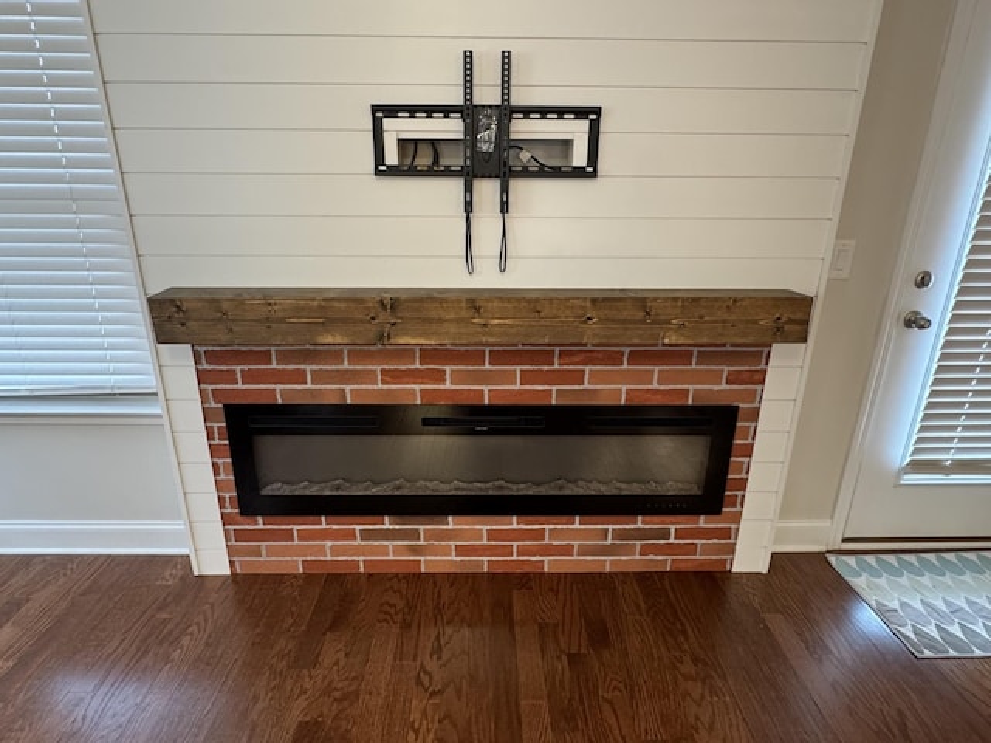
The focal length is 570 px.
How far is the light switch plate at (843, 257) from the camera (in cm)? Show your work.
Endpoints: (846, 239), (838, 279)
True size ≈ 13.8 cm
Size in pixels = √((846 - 838)² + (279 - 239)²) = 41 px
Distance from the camera = focal length · true size / size in pixels = 570 · 13.8 / 41 = 191.9 cm
